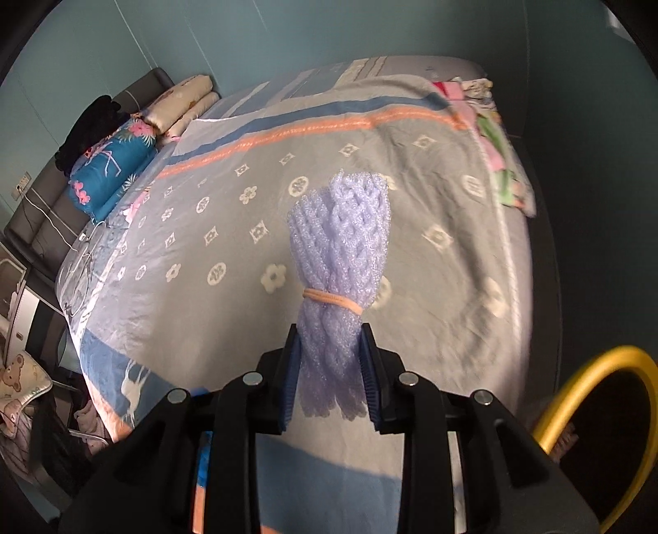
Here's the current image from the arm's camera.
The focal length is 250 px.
Estimate how far from the lens the spot at 341,98 is. 59.3 centimetres.
What's the camera depth reading for the spot at 472,291? 27.8 centimetres.
distance from camera to the spot at 406,293? 31.0 centimetres.
I need to know if the spot at 260,332 is closer than 70 centimetres to the camera. Yes.
What depth would a depth sensor at the camera report for the spot at 168,291? 46.3 centimetres.
the spot at 498,219 vs the spot at 306,78, which is further away The spot at 306,78.
